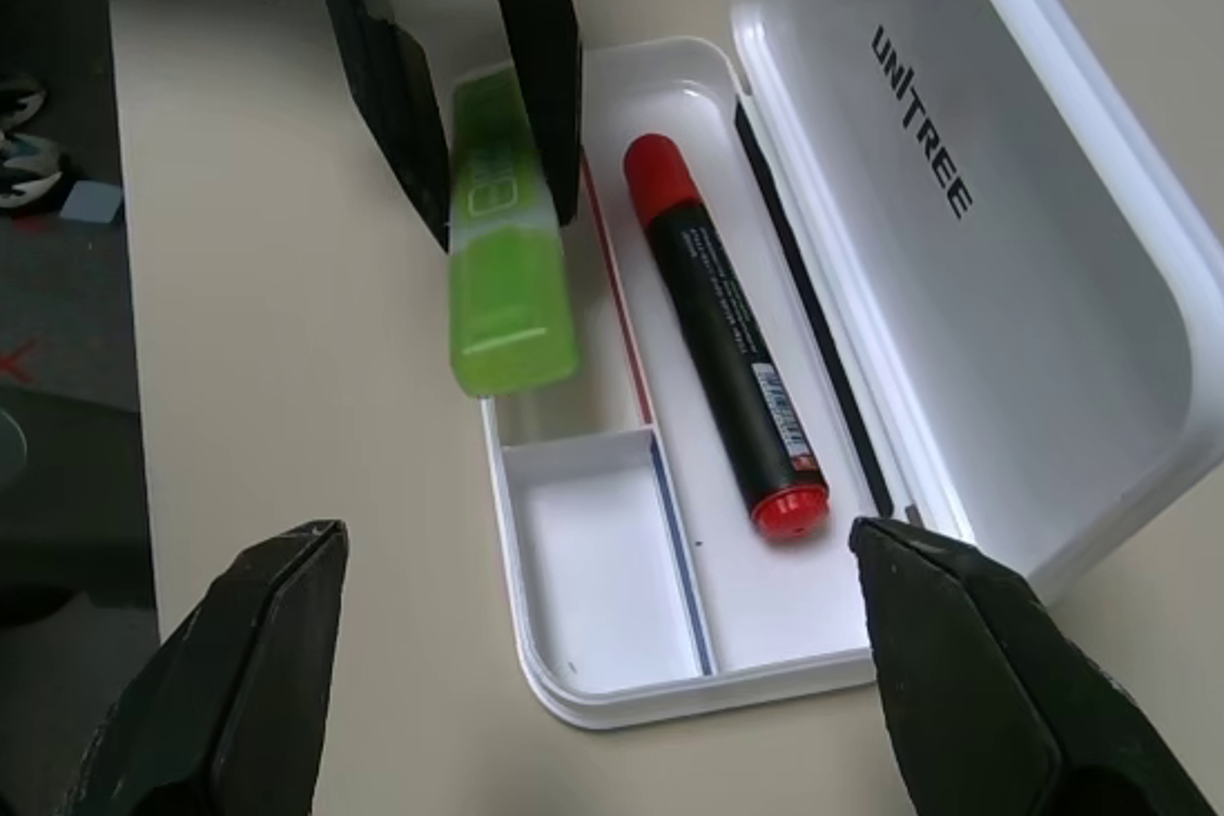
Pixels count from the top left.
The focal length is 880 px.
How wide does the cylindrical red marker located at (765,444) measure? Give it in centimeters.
~1.7 cm

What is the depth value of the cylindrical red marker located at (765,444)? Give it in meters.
~0.198 m

